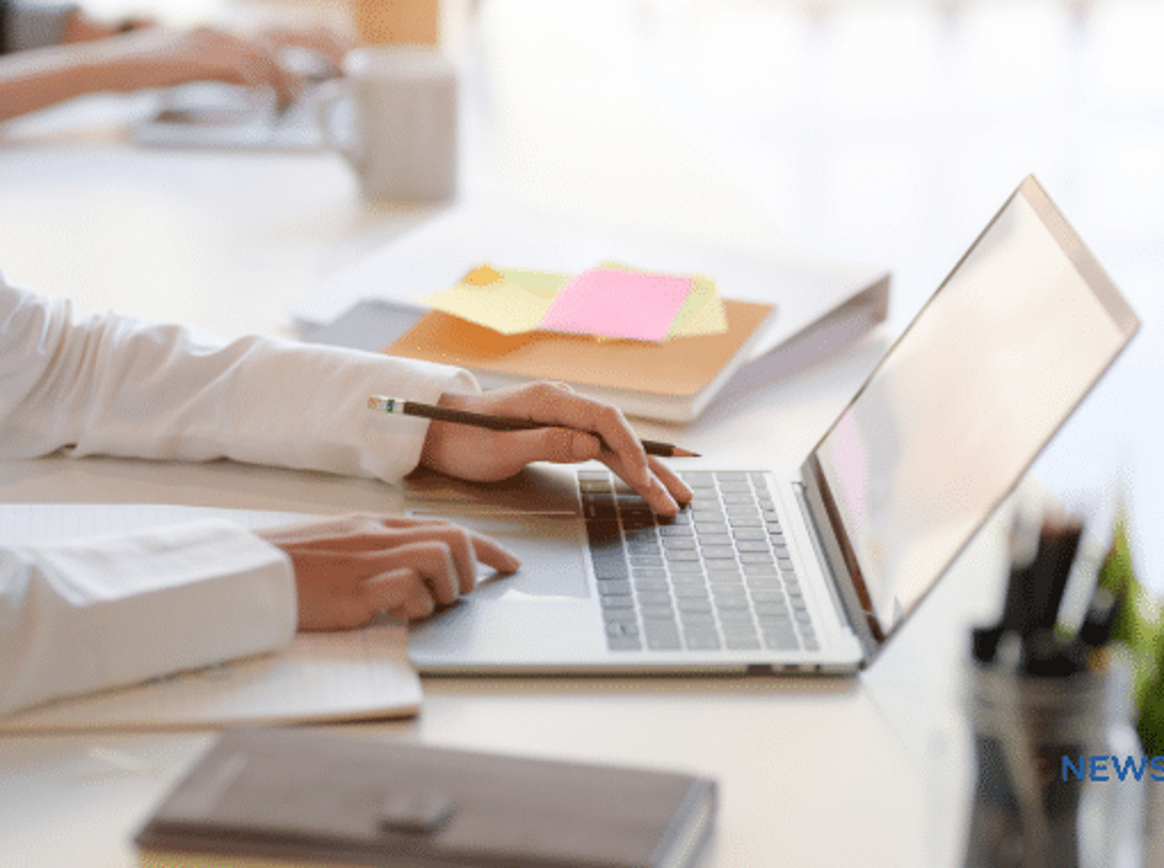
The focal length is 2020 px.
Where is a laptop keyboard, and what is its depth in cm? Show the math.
Pixel: (694, 567)
Opposite edges: (587, 526), (811, 620)
Span in pixels = √((811 − 587)² + (620 − 526)²) = 243 px
Actual span ≈ 11.8 cm
Depth = focal length × actual span / span in pixels = 2020 × 11.8 / 243 = 98.1 cm
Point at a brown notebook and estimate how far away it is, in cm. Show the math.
Pixel: (585, 355)
Opposite edges: (384, 350), (736, 355)
Span in pixels = √((736 − 384)² + (355 − 350)²) = 352 px
Actual span ≈ 20.8 cm
Depth = focal length × actual span / span in pixels = 2020 × 20.8 / 352 = 119.4 cm
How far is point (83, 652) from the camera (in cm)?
88.2
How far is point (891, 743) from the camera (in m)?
0.881
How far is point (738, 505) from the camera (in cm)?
105.9
